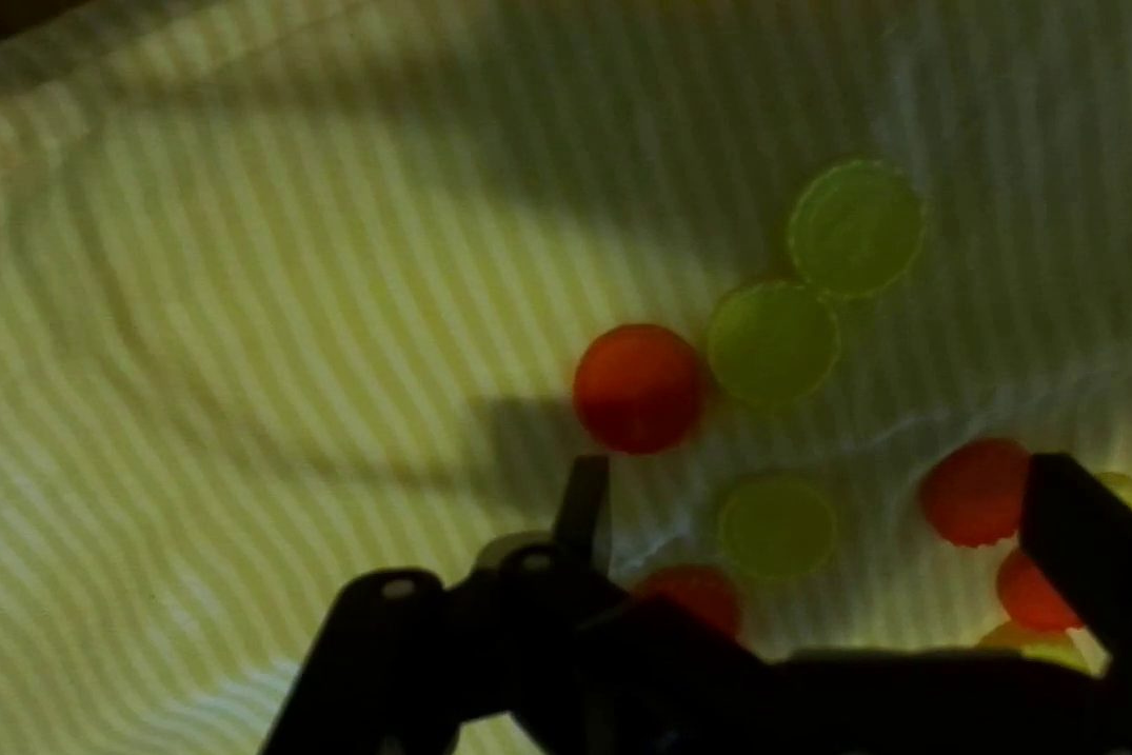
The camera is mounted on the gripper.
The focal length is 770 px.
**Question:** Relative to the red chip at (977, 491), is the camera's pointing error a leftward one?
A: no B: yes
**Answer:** B

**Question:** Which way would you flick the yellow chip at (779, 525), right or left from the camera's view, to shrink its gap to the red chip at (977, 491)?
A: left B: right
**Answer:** B

